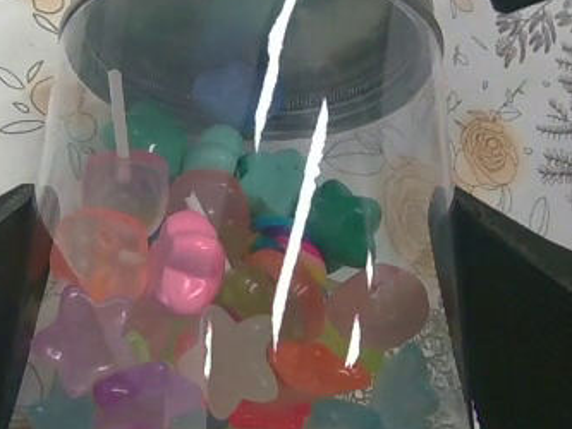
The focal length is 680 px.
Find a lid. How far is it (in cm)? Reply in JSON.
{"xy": [356, 50], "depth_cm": 11.9}
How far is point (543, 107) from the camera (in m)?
0.27
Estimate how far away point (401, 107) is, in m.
0.12
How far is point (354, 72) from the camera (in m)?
0.12
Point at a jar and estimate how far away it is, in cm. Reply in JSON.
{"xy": [246, 342], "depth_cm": 9.8}
